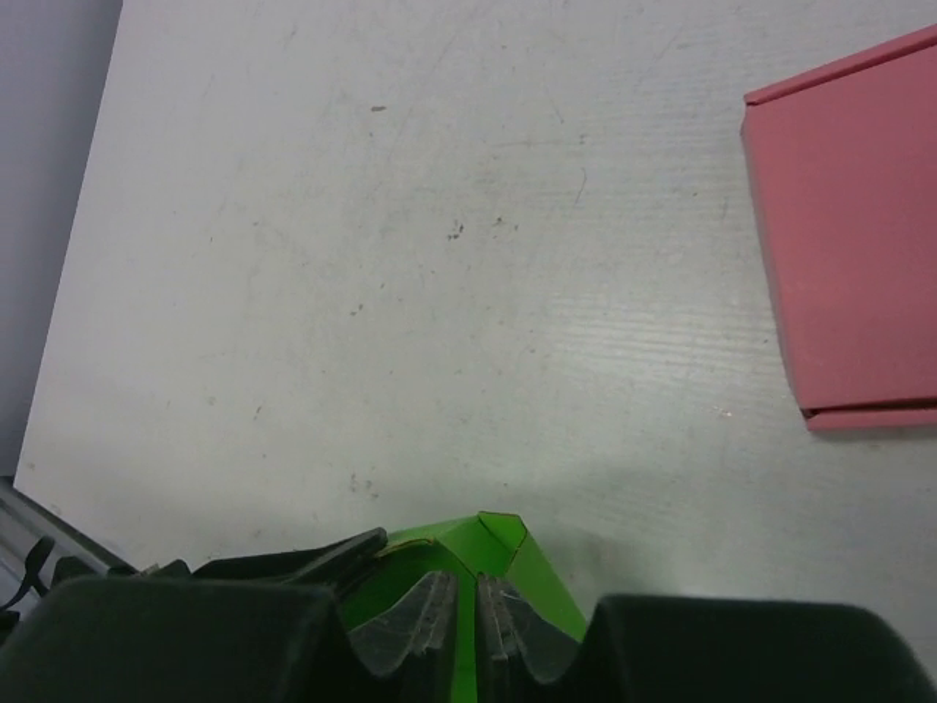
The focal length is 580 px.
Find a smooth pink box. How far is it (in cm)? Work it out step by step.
Pixel: (841, 138)
Opposite edges: (839, 60), (839, 426)
Span in pixels = 426 - 60 = 366 px
Physical span ~ 12.8 cm
Depth = focal length * physical span / span in pixels = 580 * 12.8 / 366 = 20.3 cm
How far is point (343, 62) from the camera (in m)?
0.382
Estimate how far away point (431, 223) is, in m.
0.324
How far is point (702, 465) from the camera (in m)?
0.232
